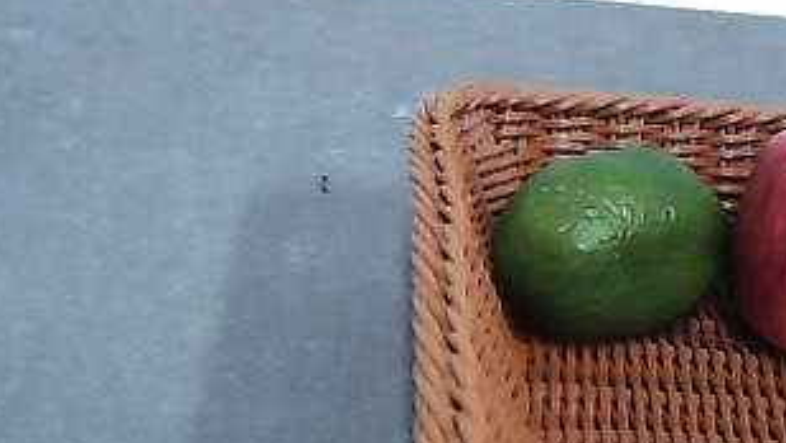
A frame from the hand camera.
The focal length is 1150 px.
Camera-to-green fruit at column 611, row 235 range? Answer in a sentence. I'd say 0.335 meters.
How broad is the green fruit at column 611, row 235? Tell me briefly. 0.071 meters wide.
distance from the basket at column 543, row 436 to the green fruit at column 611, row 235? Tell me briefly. Roughly 0.062 meters.
